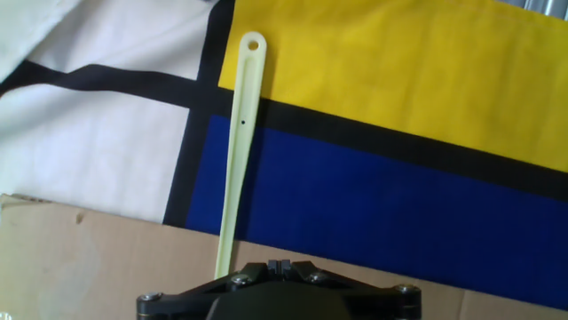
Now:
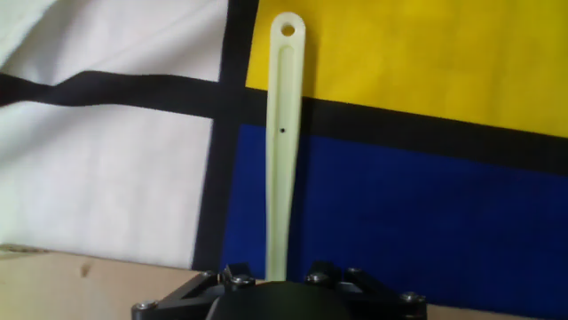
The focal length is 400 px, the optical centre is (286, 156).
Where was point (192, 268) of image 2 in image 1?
[163, 223]
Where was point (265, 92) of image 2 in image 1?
[232, 91]
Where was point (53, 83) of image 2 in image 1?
[66, 71]
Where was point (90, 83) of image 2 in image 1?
[95, 73]
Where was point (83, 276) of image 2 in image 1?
[78, 222]
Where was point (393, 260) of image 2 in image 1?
[320, 228]
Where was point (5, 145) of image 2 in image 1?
[24, 116]
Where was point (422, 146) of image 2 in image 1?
[348, 142]
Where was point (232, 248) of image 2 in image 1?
[197, 210]
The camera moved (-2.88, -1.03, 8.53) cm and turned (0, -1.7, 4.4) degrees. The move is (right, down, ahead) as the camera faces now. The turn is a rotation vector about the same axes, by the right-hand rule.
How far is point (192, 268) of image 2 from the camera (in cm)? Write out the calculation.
In image 1: (163, 223)
Lens distortion: small
With the camera's turn undone = (163, 223) rotated by (0, 1.7, -4.4) degrees = (181, 231)
Shift in y = 231 - 268 = -37 px
Pixels from centre = 231 - 156 = 75 px
Depth = (focal length * move down - pixels from centre * move ahead) / shift = (400 * (-1.03) - 75 * 8.53) / (-37) = (-412 - 639.75) / (-37) = -1051.75 / (-37) = 28.4 cm
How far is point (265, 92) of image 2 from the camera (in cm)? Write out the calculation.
In image 1: (232, 91)
Lens distortion: small
With the camera's turn undone = (232, 91) rotated by (0, 1.7, -4.4) degrees = (239, 95)
Shift in x = 239 - 265 = -26 px
Pixels from centre = 239 - 286 = -47 px
Depth = (focal length * move right - pixels from centre * move ahead) / shift = (400 * (-2.88) - (-47) * 8.53) / (-26) = (-1152 - (-400.91)) / (-26) = -751.09 / (-26) = 28.9 cm
